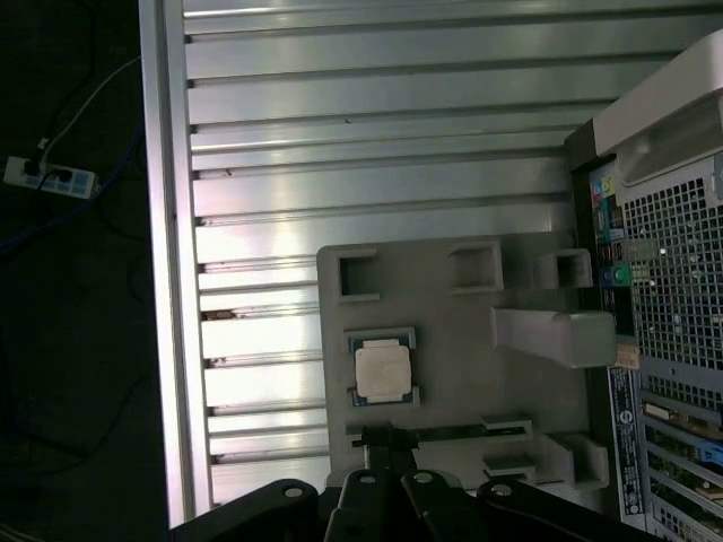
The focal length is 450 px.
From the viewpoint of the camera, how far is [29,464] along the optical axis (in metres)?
1.159

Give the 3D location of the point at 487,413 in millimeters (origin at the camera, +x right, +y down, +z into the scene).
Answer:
(105, 114, 369)

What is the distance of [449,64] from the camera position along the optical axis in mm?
386

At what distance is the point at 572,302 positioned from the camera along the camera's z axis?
374 mm

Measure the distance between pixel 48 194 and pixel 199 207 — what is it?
107.7 centimetres

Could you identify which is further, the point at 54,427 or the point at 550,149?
the point at 54,427

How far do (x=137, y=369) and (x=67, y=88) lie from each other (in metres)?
0.789

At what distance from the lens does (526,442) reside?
36.8 cm

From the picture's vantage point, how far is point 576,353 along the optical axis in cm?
23.3

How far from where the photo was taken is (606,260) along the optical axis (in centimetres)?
35.4

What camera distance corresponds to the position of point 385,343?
35.5 cm

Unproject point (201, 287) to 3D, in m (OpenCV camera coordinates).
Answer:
(-0.134, 0.009, 0.374)

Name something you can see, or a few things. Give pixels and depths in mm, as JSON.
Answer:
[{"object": "cpu", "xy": [382, 368], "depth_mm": 353}, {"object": "tray", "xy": [452, 373], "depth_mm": 369}]

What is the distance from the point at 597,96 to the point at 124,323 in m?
1.182

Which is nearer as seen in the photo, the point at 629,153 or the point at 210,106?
the point at 629,153

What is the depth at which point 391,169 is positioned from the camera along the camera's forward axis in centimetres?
38.1

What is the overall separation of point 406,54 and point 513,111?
10.5cm

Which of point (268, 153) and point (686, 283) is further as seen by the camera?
point (268, 153)
